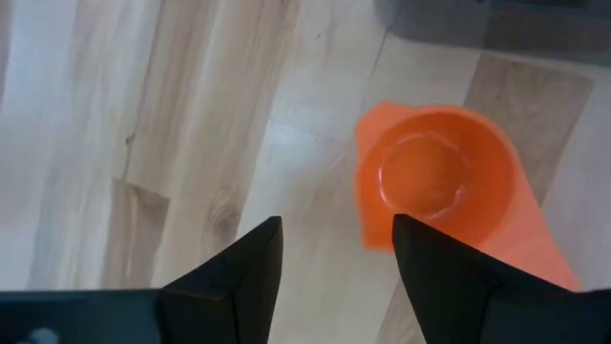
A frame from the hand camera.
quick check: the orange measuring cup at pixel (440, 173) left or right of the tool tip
right
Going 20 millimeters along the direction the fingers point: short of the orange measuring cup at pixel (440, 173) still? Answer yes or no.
yes
